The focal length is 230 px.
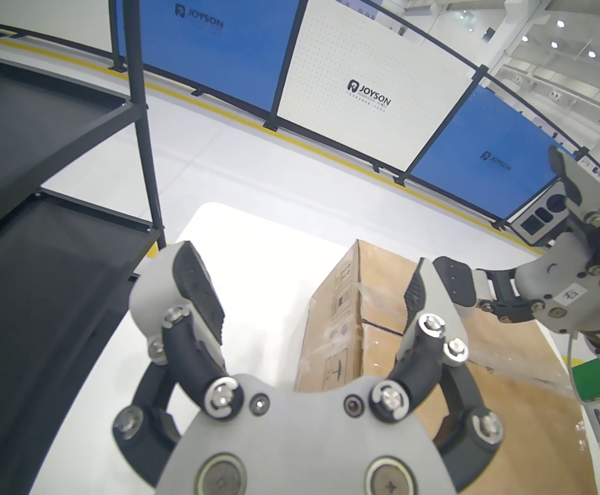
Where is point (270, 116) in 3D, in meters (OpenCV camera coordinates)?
(-0.347, -1.278, 2.158)

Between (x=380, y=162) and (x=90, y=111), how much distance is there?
2482mm

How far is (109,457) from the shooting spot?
0.195m

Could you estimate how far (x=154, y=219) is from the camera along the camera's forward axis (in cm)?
60.2

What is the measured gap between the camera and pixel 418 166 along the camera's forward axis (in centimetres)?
238.0

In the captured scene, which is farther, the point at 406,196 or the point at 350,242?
the point at 406,196

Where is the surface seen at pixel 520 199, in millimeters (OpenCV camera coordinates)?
(2484, -558, 2457)

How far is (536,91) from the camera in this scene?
2.541 meters

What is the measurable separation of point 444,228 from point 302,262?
2.233 m

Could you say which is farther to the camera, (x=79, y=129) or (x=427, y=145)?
(x=427, y=145)

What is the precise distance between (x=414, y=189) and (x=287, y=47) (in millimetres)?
1863

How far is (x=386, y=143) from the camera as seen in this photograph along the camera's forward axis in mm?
2249

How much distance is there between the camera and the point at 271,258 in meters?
0.423

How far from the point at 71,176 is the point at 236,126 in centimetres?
130.0

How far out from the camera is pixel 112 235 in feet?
1.936

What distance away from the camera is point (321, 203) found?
5.611ft

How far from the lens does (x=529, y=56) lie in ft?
8.154

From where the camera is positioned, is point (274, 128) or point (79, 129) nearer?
point (79, 129)

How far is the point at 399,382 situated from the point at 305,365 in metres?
0.249

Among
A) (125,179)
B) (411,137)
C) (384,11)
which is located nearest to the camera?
(125,179)

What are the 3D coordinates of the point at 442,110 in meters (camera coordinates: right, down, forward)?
(1.235, -1.244, 1.956)

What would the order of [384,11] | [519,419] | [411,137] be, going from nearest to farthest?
[519,419], [384,11], [411,137]

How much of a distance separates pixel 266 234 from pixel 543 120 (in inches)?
113.17
